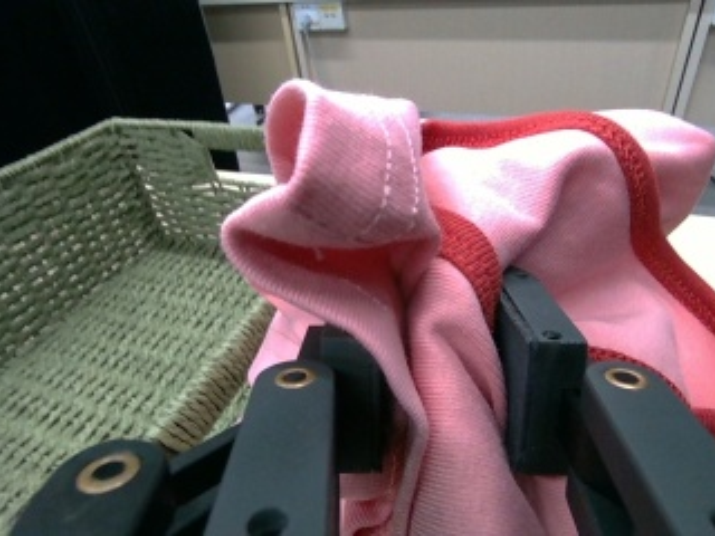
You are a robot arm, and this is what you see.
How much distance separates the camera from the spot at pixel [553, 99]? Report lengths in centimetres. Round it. I'd say 142 centimetres.
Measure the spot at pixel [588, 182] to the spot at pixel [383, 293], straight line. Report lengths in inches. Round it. The distance is about 2 inches.
